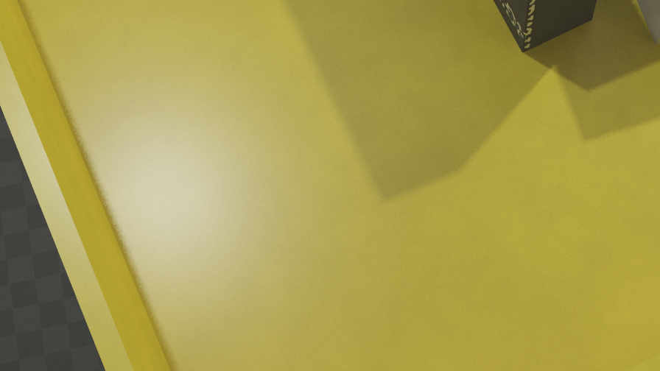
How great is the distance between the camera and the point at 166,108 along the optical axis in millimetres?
618

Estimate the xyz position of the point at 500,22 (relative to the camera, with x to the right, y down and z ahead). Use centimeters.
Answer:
(8.8, -8.4, 62.2)

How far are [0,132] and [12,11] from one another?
0.066m

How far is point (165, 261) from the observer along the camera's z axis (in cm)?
59.4

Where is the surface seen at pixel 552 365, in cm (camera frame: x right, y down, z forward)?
(10.5, 8.5, 57.0)

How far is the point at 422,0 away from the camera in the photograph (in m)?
0.628

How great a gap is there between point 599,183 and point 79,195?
9.92 inches

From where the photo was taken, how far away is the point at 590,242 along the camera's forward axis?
1.922ft

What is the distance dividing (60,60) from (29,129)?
144 millimetres

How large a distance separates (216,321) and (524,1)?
21.2 centimetres

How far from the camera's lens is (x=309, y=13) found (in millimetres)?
629

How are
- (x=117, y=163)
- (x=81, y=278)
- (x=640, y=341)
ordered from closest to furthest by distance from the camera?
(x=81, y=278)
(x=640, y=341)
(x=117, y=163)

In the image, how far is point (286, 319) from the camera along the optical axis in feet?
1.911

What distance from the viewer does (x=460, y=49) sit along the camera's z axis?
619 millimetres

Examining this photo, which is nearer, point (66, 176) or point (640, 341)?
point (66, 176)

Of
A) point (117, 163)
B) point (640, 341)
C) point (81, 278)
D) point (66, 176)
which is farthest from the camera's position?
point (117, 163)

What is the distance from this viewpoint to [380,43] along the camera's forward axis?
62.2 cm

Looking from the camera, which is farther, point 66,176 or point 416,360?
point 416,360

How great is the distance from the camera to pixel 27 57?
57.4 centimetres

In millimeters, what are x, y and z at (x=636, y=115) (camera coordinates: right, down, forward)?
(154, -35, 603)

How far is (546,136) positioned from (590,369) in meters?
0.118

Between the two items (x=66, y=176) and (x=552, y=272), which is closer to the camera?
(x=66, y=176)

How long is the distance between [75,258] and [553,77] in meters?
0.267
